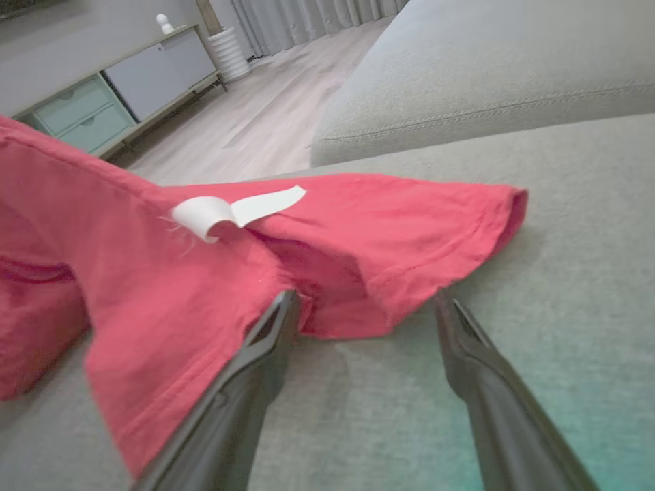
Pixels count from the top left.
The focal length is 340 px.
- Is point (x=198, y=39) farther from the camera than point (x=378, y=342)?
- yes
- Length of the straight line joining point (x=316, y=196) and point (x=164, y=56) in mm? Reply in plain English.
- ~2710 mm
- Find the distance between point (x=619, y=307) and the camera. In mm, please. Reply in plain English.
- Approximately 109 mm.
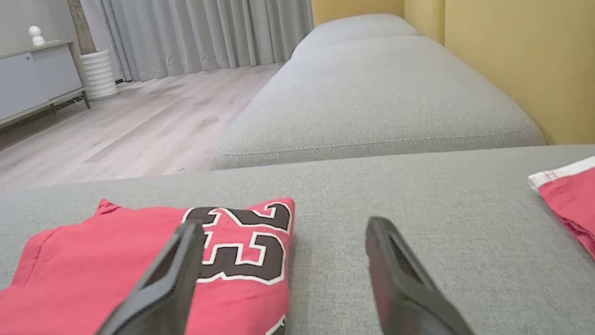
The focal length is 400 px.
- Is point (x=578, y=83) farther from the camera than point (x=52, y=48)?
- no
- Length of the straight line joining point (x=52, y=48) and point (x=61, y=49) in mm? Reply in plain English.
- ~82 mm
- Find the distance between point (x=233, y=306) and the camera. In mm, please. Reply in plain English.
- Approximately 208 mm.
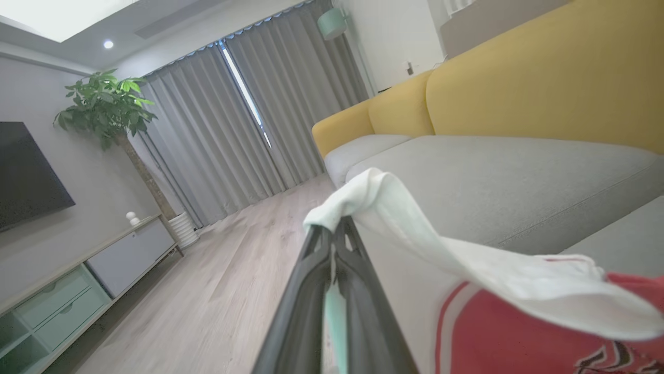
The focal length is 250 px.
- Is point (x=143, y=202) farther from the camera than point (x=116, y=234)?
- yes
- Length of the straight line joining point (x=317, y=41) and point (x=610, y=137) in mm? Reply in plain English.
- ~3287 mm
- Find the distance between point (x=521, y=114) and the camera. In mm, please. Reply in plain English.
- Approximately 823 mm.
